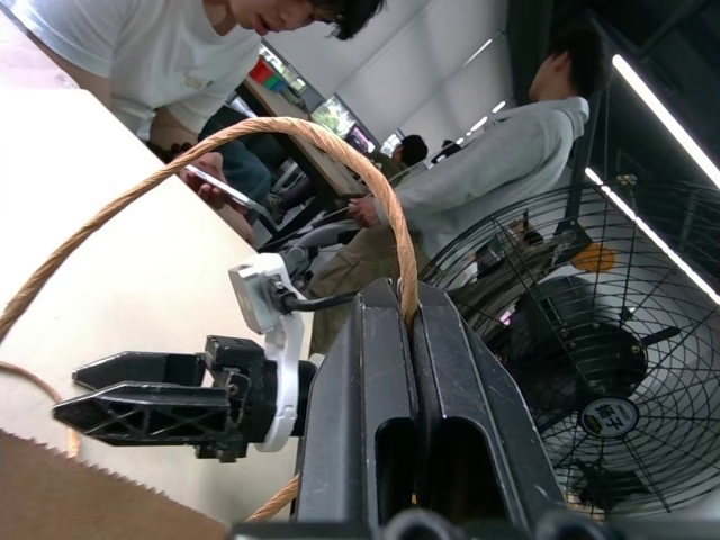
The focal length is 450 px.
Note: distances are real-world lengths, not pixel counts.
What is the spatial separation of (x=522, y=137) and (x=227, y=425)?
3.197ft

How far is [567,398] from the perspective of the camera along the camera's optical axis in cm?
55.8

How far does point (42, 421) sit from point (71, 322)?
0.08m

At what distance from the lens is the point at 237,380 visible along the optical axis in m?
0.23

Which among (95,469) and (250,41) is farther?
(250,41)

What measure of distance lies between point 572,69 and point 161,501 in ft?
3.92

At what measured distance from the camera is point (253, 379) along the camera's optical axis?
234 mm

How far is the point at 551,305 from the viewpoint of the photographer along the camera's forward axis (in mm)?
602

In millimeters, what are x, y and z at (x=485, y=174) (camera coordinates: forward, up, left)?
(1019, 223, -284)

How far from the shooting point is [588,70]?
103.5 cm

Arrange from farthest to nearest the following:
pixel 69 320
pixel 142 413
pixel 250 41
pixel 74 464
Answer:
pixel 250 41
pixel 69 320
pixel 142 413
pixel 74 464

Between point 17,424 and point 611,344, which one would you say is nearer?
point 17,424

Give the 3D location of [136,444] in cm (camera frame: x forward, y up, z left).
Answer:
(21.1, -8.2, 10.7)

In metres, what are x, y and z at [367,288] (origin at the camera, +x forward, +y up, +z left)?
(0.083, -0.003, -0.001)

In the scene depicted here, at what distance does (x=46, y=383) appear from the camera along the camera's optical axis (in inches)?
9.43

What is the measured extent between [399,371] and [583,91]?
1.20 m

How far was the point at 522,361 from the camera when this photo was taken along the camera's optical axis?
62.8cm

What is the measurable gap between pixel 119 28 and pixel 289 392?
695 millimetres

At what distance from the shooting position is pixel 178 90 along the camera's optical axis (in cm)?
83.4

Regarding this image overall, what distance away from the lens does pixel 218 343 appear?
0.24 metres

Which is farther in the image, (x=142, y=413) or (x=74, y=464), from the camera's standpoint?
(x=142, y=413)

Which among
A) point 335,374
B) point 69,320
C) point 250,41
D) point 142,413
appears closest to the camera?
point 335,374

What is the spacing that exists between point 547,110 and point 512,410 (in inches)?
43.52
